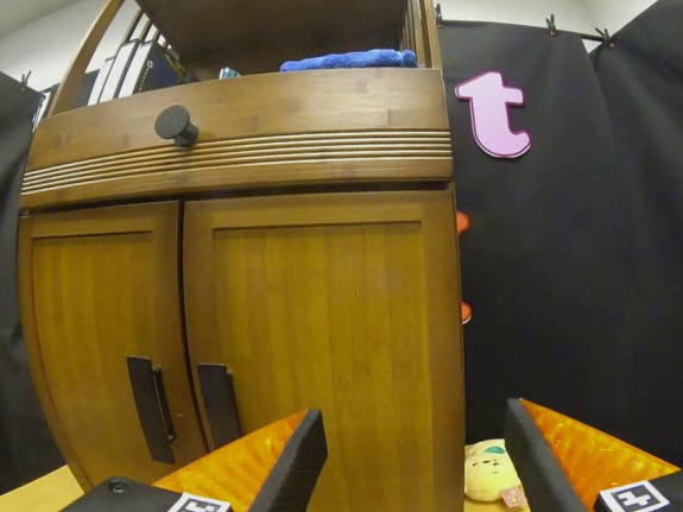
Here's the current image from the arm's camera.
Question: Would you say the small plush toy at (x=489, y=474) or the point at (x=390, y=202) is farther from the camera?
Options: the point at (x=390, y=202) | the small plush toy at (x=489, y=474)
Answer: the small plush toy at (x=489, y=474)

Question: Distance from the point at (x=390, y=202) to the blue cloth at (x=349, y=59)?
Options: 0.486 m | 0.983 m | 1.989 m | 0.240 m
Answer: 0.240 m

Question: Which is the far one, the point at (x=634, y=278) or the blue cloth at (x=349, y=59)?
Options: the blue cloth at (x=349, y=59) | the point at (x=634, y=278)
Answer: the point at (x=634, y=278)

Question: Which is farther away in this picture, the point at (x=579, y=383) or the point at (x=266, y=279)?
Options: the point at (x=579, y=383) | the point at (x=266, y=279)
Answer: the point at (x=579, y=383)

Question: Checking: how far is the point at (x=649, y=228) from my camera right now?
Options: 1.209 m | 0.756 m | 0.472 m | 0.295 m
Answer: 0.756 m

